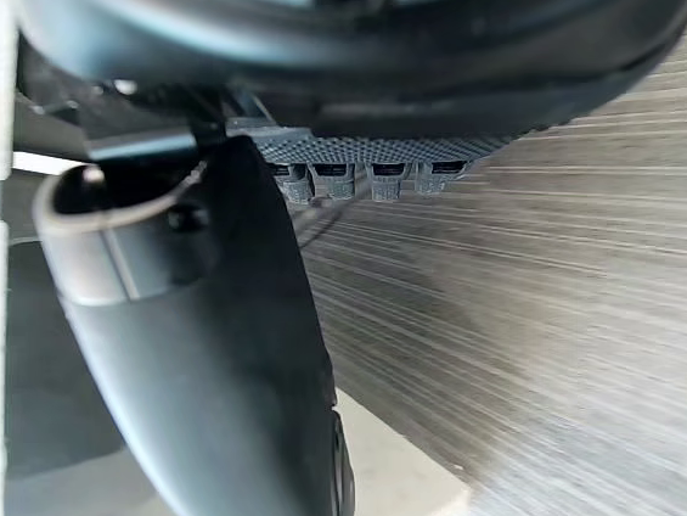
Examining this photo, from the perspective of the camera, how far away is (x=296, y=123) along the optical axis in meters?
0.065

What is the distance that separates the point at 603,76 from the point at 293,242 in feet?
0.186

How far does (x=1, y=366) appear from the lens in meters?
0.254

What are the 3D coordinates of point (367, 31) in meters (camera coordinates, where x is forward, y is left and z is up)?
(0.049, -0.003, 0.030)

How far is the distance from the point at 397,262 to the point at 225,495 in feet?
2.977

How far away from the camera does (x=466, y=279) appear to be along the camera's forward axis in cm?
80.1

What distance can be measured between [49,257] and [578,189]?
0.752m

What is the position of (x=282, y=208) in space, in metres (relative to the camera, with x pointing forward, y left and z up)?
(0.064, 0.011, 0.008)

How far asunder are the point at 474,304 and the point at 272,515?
2.557 ft

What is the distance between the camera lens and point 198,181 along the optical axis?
5.0 cm

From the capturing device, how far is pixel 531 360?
26.96 inches

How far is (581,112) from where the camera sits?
6.4 centimetres

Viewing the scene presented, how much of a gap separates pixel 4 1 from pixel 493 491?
0.952m

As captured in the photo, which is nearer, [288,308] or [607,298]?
[288,308]

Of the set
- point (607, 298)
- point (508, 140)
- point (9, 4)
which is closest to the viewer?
point (508, 140)

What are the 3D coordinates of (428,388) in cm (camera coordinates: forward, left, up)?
(86.4, -20.0, -31.1)

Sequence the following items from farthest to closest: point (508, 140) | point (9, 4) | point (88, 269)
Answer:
point (9, 4) → point (508, 140) → point (88, 269)

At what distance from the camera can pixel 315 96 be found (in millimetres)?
57

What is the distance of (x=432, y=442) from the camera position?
84.9 cm

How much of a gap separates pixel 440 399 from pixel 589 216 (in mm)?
495

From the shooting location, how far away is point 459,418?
0.800m

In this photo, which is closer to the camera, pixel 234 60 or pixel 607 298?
pixel 234 60

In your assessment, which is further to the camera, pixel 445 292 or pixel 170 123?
pixel 445 292
